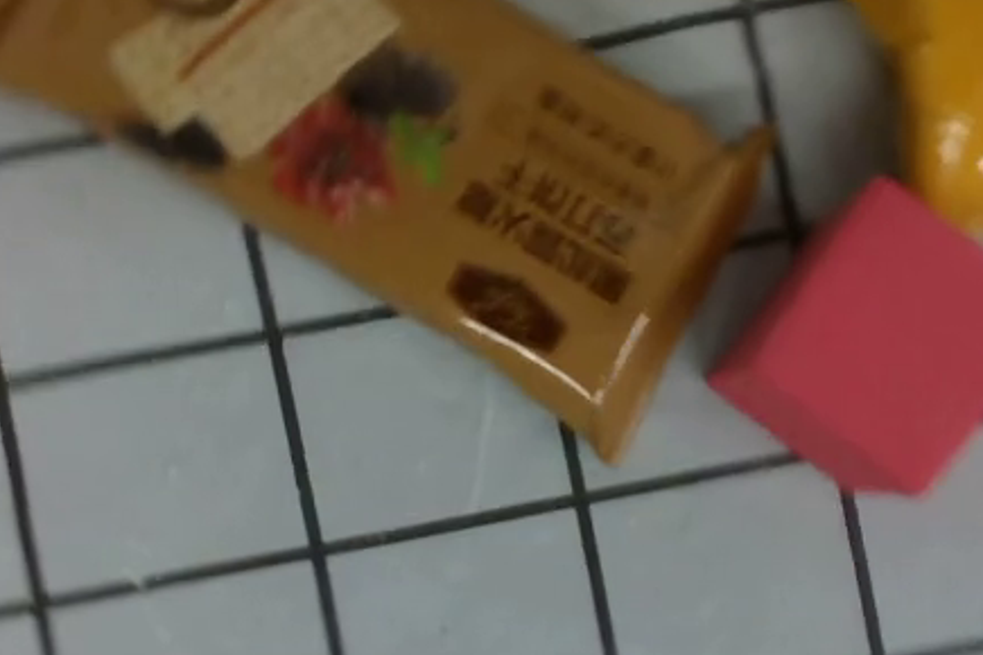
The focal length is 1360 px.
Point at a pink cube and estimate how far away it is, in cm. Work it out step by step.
Location: (895, 330)
Edges: (803, 455), (966, 238)
Apparent size = √((966 - 803)² + (455 - 238)²) = 271 px
Real size ≈ 4.6 cm
Distance = focal length × real size / apparent size = 1360 × 4.6 / 271 = 23.1 cm
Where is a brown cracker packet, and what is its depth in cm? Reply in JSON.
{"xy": [369, 105], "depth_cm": 24.0}
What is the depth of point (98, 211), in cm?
25.1
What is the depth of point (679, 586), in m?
0.254
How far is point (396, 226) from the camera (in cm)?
23.9
